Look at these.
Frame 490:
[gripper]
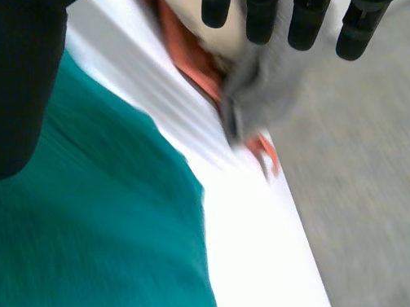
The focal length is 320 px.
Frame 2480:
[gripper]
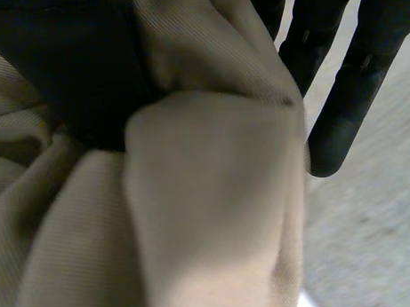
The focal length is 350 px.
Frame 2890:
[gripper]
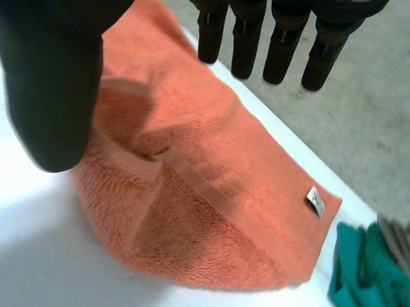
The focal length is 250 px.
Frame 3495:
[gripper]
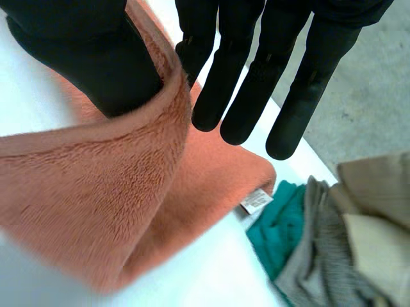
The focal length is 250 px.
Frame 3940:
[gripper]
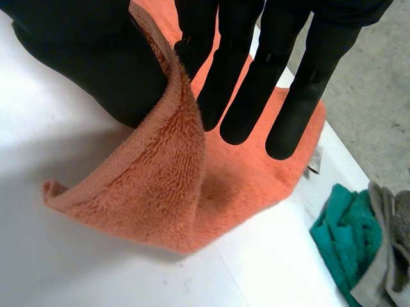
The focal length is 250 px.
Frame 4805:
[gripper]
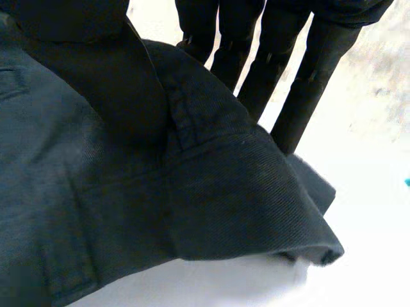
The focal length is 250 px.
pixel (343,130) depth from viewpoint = 58.8 cm.
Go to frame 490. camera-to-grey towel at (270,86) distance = 41.9 cm.
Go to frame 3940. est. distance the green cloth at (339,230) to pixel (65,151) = 25.2 cm.
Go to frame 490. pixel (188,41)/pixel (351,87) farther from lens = Pixel (351,87).
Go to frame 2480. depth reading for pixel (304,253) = 57.4 cm.
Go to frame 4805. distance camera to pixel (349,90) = 55.8 cm.
